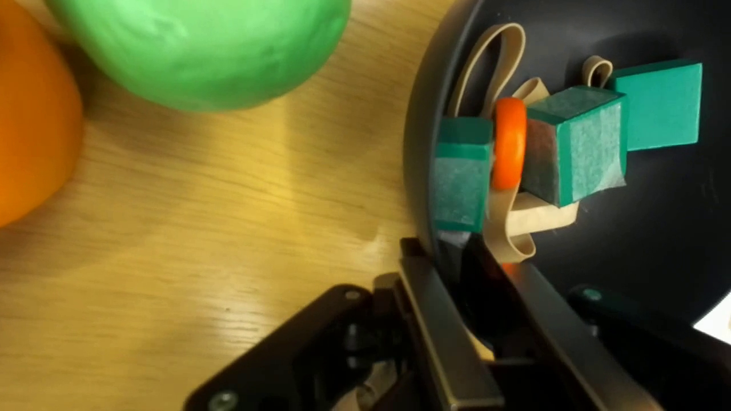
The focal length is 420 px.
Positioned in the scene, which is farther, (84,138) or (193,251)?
(193,251)

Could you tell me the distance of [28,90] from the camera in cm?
10.5

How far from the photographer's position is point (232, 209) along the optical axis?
170 millimetres

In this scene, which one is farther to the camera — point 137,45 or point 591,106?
point 591,106

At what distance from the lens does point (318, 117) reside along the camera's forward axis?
17.0 centimetres

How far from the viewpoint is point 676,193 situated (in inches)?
8.12

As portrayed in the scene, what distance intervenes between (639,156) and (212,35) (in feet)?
0.67

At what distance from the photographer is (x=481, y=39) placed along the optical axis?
0.559ft

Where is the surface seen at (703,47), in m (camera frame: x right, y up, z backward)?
(0.150, 0.071, -0.187)

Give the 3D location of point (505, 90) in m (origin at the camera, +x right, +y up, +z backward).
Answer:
(0.062, 0.052, -0.187)

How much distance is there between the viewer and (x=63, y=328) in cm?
16.4

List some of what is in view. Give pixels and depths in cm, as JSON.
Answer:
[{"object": "black bowl", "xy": [656, 240], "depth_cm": 20.9}]

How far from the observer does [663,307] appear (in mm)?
203

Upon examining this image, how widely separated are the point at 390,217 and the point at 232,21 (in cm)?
11.9

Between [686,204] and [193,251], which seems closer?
[193,251]

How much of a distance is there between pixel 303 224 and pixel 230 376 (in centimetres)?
10.1

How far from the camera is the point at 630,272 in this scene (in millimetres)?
209
